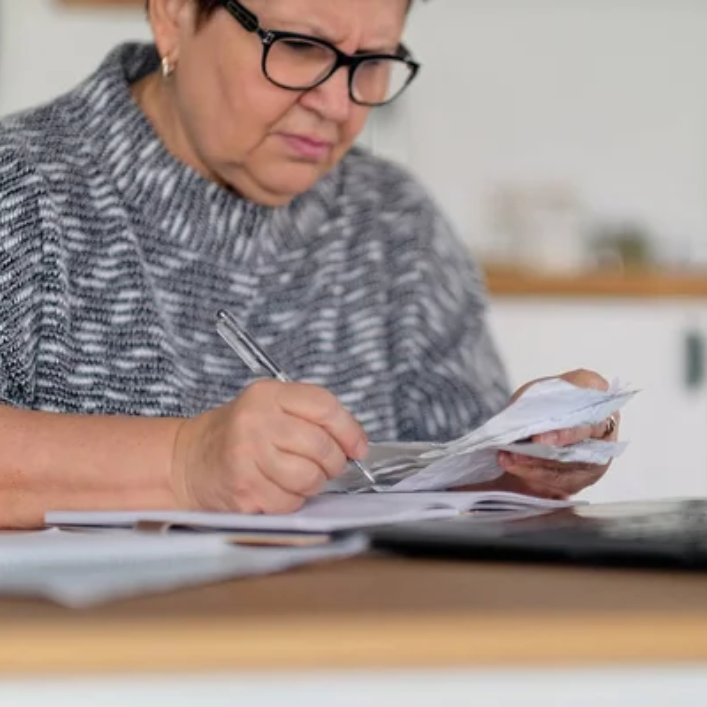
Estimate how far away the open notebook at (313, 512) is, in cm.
90.5
